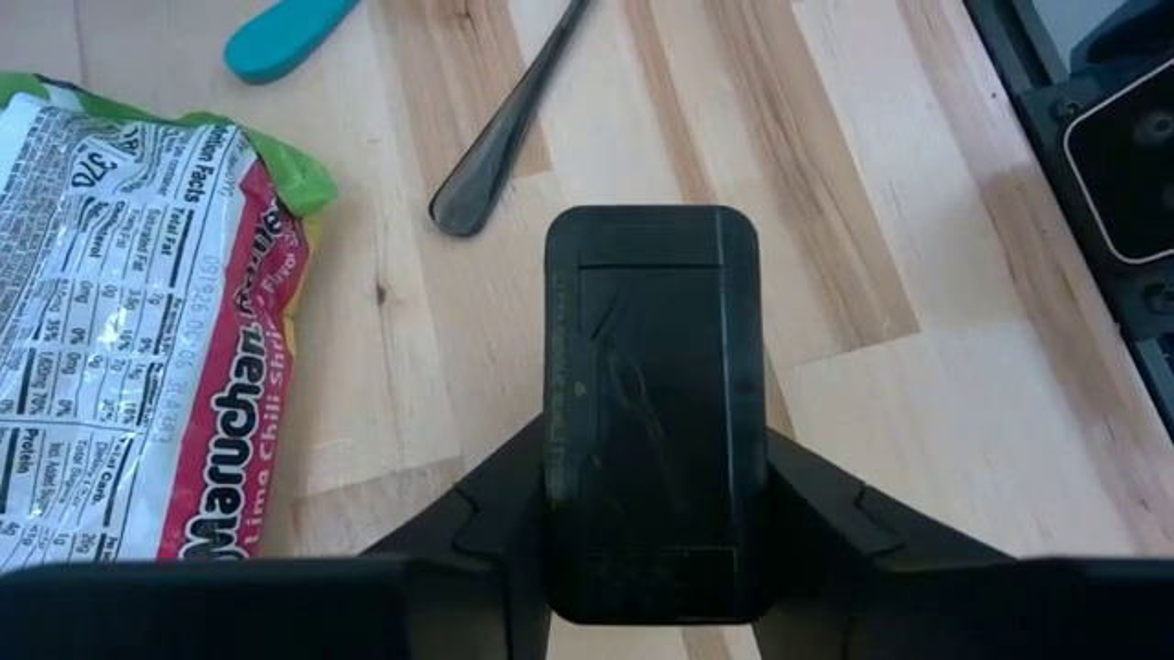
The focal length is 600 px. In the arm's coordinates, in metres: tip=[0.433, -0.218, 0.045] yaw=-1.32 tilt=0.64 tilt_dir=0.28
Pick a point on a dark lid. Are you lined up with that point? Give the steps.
Dark lid: at (655, 367)
Where the gripper would land, going straight down: (645, 439)
Error right in the picture ≈ 0.000 m
Error up in the picture ≈ 0.005 m
Picture right, in the arm's axes = (cos(yaw), sin(yaw)) = (cos(-1.32), sin(-1.32)) = (0.248, -0.969)
Picture up, in the arm's axes = (-sin(yaw), cos(yaw)) = (0.969, 0.248)
Move = error right × picture right + error up × picture up = 0.000 × (0.248, -0.969) + 0.005 × (0.969, 0.248) = (0.005, 0.001) m
Target = tip + move = (0.433, -0.218) + (0.005, 0.001) = (0.438, -0.217) m
Distance to move = √(0.005² + 0.001²) = 0.005 m
Lined up (within 0.02 m)? 0.005 < 0.02, so yes
